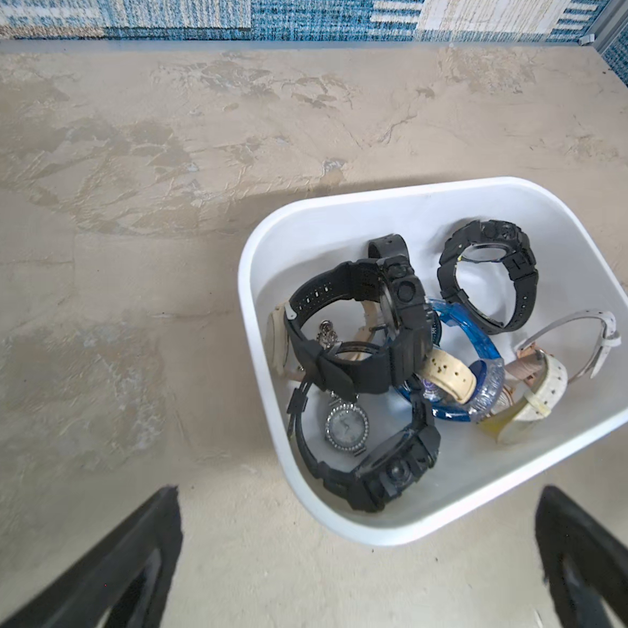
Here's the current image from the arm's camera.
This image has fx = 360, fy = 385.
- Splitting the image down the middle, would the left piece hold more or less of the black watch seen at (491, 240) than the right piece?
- less
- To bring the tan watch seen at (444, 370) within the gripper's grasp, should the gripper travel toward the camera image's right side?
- yes
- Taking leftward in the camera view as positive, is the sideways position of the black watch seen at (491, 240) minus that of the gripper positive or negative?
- negative
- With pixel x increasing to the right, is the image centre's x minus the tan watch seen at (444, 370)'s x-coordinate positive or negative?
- negative
